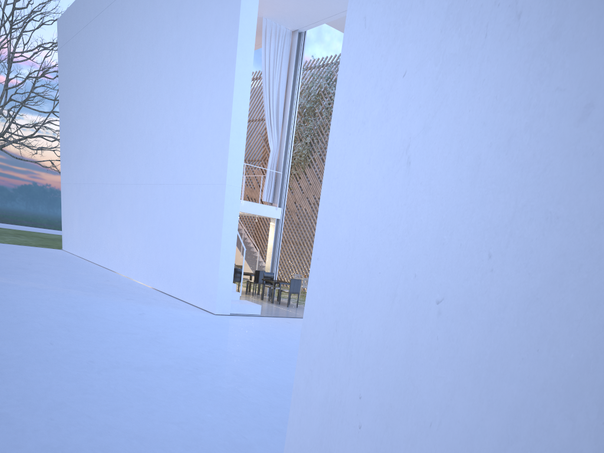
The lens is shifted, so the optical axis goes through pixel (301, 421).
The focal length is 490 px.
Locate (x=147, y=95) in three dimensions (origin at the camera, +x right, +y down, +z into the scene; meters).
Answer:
(-2.10, -4.42, 6.57)

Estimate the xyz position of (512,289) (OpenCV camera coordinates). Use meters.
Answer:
(0.32, -0.20, 0.74)

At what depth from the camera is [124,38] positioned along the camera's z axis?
702 cm

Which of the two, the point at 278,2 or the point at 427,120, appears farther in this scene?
the point at 278,2

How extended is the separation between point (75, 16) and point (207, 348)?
8823mm

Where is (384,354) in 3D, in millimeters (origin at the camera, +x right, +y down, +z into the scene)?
(164, -132, 960)

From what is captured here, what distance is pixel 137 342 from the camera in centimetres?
384

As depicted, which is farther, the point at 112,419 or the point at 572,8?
the point at 112,419

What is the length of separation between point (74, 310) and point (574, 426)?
4896 mm

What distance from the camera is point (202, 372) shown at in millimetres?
3318

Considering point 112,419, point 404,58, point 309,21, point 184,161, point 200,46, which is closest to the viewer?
point 404,58

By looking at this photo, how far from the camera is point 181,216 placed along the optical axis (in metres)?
6.09

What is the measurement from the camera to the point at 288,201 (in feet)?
32.8

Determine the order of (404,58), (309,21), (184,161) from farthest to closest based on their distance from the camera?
(309,21)
(184,161)
(404,58)

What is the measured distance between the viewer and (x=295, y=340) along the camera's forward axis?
4.89m

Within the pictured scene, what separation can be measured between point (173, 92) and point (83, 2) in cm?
447

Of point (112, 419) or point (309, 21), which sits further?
point (309, 21)

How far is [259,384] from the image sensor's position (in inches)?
128

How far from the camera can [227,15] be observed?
15.9 feet

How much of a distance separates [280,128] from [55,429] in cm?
694

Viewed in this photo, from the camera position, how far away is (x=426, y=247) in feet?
2.82

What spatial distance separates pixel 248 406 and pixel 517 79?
2.22 m

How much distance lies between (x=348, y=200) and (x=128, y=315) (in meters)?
4.30
